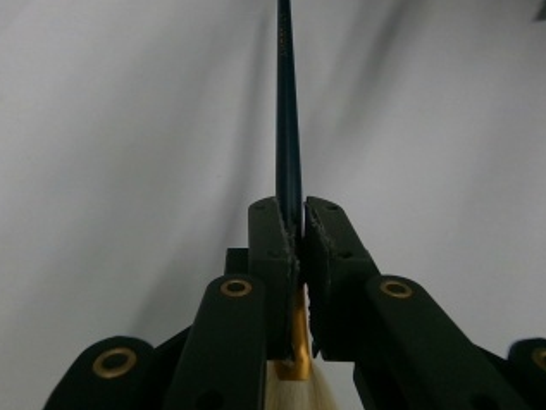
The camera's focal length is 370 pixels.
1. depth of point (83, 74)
~6 inches
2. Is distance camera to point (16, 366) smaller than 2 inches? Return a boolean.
false
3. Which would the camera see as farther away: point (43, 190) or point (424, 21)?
point (424, 21)
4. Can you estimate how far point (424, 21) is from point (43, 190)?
~8 inches
